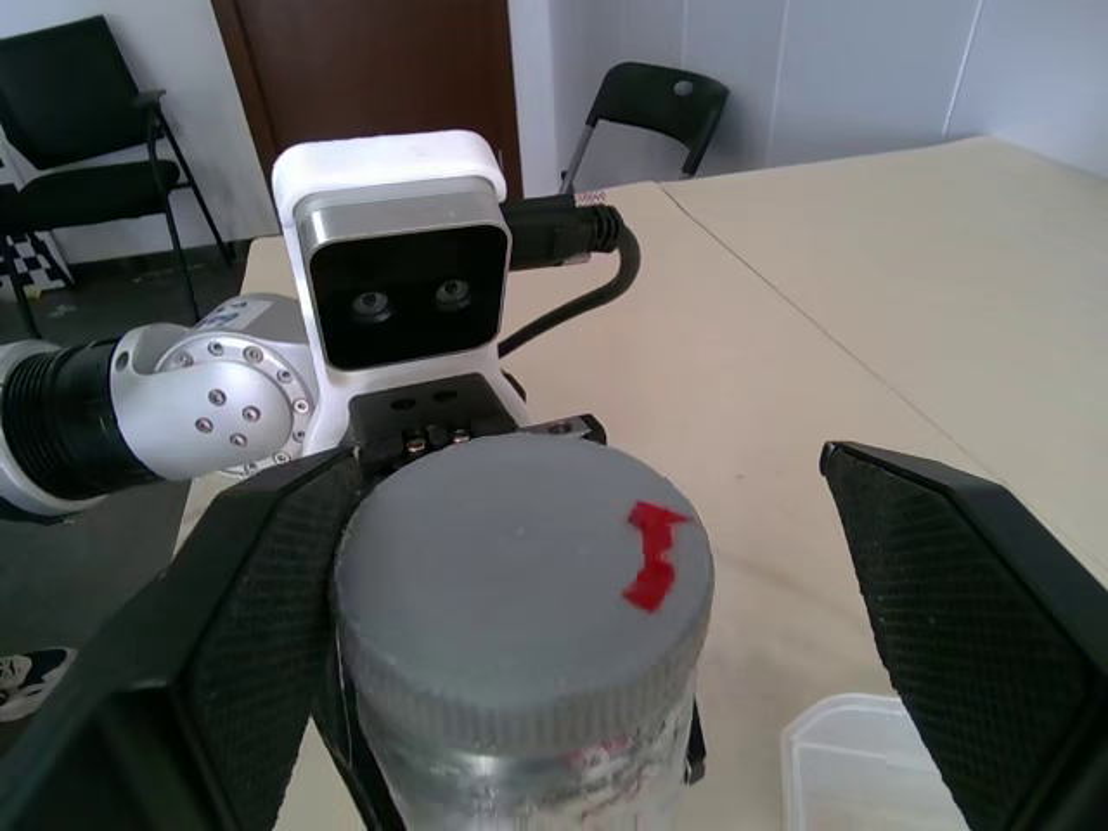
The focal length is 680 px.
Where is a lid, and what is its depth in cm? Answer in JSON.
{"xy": [521, 598], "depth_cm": 7.6}
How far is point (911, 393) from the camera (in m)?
0.417
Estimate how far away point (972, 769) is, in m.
0.069
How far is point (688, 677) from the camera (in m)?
0.078
